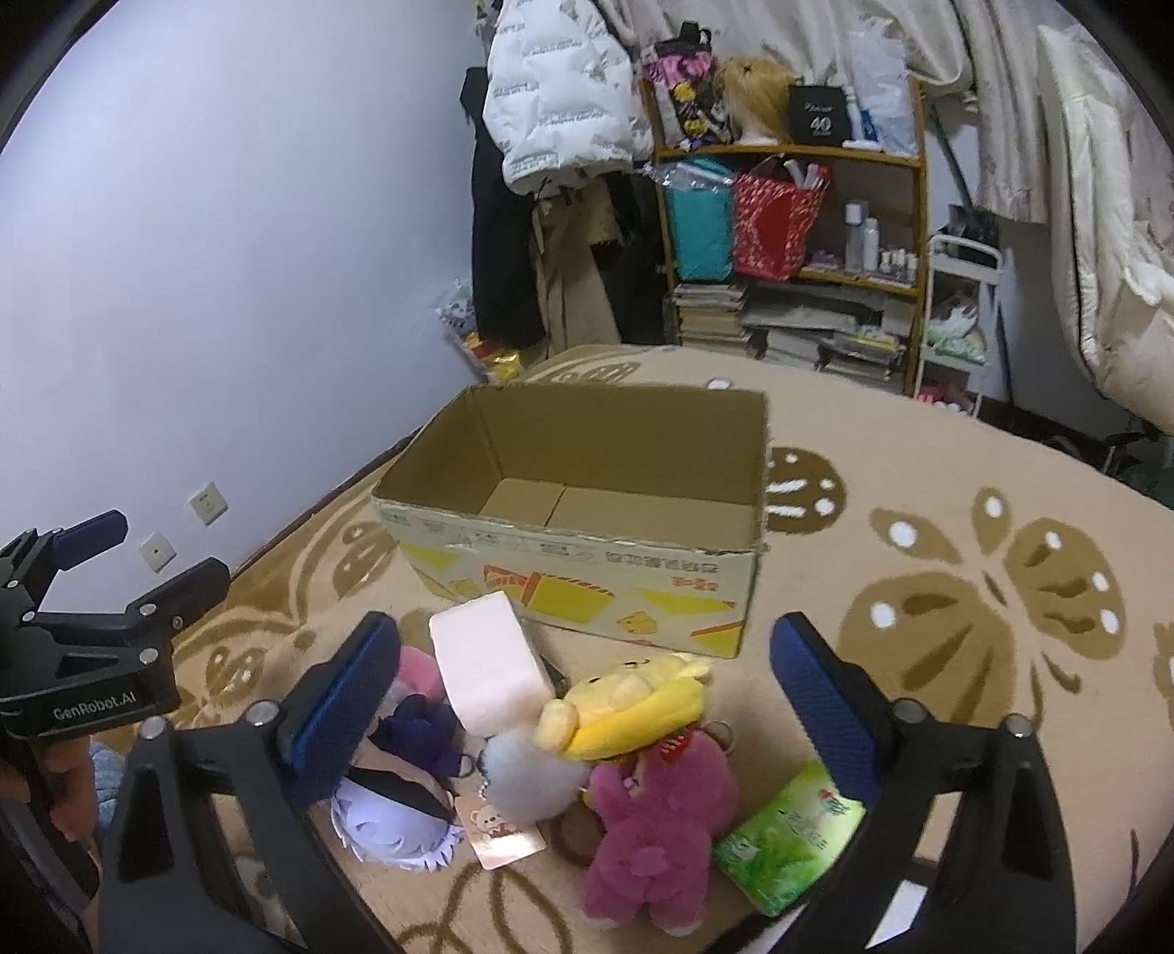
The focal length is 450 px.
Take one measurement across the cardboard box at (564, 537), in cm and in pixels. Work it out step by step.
Physical size ≈ 18.1 cm
Opposite edges: (557, 625), (578, 383)
Apparent size = √((578 - 557)² + (625 - 383)²) = 243 px
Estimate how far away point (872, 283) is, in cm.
85.9
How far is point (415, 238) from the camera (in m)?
1.122
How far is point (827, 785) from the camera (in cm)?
17.2
